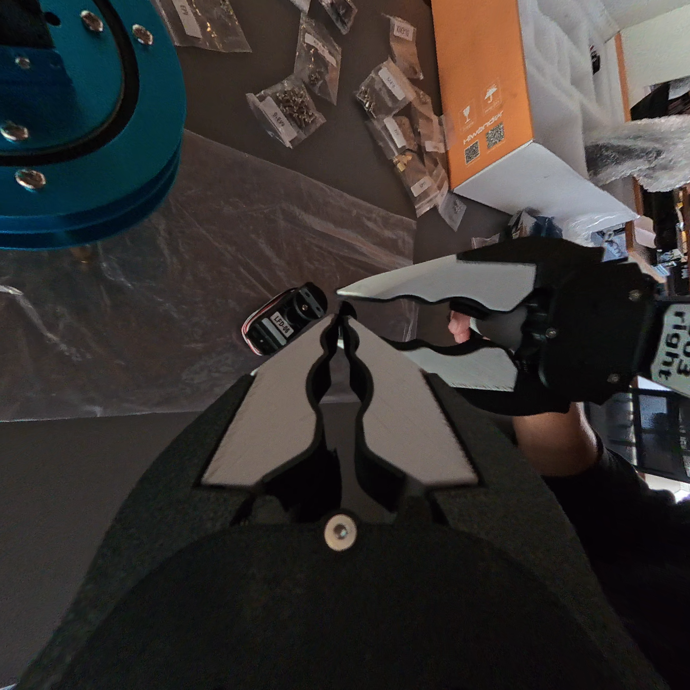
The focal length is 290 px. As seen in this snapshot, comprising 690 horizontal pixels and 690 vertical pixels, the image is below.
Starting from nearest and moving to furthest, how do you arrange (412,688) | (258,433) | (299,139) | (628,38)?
(412,688), (258,433), (299,139), (628,38)

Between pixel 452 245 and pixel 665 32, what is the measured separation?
45.9 cm

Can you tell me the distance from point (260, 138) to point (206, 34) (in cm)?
6.9

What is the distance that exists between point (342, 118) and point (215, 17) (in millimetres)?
105

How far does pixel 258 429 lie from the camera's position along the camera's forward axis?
0.076m

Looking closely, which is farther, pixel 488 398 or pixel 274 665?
pixel 488 398

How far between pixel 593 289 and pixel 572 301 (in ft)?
0.037

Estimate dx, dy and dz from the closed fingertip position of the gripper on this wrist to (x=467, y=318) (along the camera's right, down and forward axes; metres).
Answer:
(0.085, -0.004, 0.050)

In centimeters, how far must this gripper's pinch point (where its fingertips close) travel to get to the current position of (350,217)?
13.4

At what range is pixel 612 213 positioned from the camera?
406 mm

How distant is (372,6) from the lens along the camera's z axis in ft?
0.918

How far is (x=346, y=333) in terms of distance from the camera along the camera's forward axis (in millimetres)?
123

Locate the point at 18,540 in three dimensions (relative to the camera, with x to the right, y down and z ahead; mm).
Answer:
(-150, 90, 133)

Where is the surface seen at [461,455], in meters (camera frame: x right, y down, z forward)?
(0.028, 0.026, 0.069)

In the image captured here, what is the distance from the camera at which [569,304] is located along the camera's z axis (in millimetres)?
145

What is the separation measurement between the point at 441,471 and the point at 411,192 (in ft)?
0.937

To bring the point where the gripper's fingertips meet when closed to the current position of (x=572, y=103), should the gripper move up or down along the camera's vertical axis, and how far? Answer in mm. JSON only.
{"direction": "up", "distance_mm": 280}

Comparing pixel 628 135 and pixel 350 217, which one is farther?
pixel 628 135

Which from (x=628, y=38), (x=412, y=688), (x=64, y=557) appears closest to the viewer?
(x=412, y=688)

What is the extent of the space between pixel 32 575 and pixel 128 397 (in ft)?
0.282

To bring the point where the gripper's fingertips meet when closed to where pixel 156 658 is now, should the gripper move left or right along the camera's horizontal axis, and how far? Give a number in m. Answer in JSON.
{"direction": "left", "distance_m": 0.025}

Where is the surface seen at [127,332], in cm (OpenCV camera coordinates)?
(-12.1, -0.7, 16.0)

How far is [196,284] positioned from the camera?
180 mm

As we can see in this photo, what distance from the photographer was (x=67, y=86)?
3.78 inches

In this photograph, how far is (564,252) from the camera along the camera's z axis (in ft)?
0.474

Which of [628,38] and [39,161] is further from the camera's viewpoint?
[628,38]

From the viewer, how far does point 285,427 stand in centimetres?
7.6
